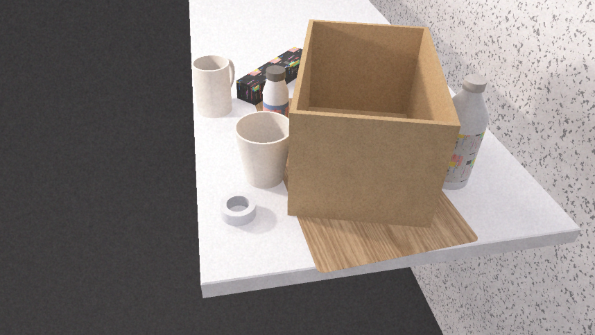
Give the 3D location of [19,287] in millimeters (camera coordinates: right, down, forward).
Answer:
(-979, 423, 1605)

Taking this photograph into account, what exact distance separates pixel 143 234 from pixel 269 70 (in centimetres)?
131.8

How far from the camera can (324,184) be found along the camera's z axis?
1.963 feet

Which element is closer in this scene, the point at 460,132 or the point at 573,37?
the point at 460,132

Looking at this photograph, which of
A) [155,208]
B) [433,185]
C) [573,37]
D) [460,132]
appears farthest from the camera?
[155,208]

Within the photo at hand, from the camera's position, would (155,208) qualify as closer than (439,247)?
No

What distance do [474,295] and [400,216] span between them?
810mm

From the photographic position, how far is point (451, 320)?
4.710 ft

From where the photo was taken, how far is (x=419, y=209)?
0.610 meters

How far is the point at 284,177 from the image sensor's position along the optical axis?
2.317 ft

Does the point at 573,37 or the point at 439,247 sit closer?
the point at 439,247

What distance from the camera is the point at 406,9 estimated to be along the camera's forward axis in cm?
152.0

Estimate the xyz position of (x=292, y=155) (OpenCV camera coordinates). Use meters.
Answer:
(-0.006, -0.016, 0.573)

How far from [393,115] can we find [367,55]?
12.8cm

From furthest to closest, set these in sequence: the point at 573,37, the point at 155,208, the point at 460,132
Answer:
the point at 155,208 > the point at 573,37 > the point at 460,132

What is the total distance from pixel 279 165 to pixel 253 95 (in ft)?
0.805

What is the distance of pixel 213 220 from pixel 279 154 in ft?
0.428

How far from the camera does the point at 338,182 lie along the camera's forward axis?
59.5cm

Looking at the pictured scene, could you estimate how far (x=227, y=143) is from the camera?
0.772 metres

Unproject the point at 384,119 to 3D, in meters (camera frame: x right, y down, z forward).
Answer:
(0.102, -0.056, 0.529)

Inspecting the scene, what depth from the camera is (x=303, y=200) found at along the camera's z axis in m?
0.621

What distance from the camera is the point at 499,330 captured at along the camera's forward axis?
46.45 inches

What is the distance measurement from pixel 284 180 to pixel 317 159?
13.8 centimetres
